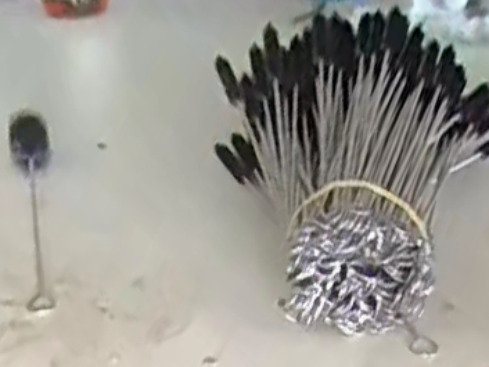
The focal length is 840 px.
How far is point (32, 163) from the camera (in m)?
0.37
